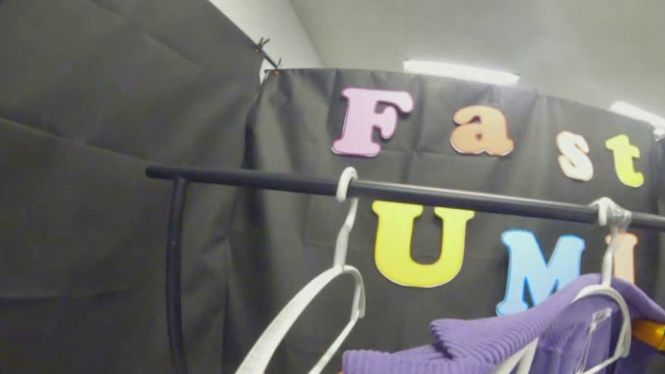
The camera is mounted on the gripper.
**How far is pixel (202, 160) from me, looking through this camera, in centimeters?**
about 90.6 cm

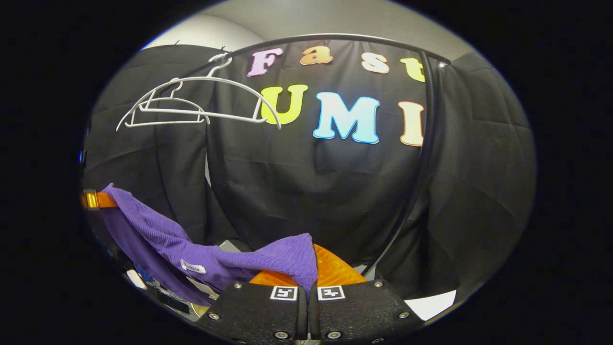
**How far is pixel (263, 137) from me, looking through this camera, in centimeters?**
about 87.8 cm

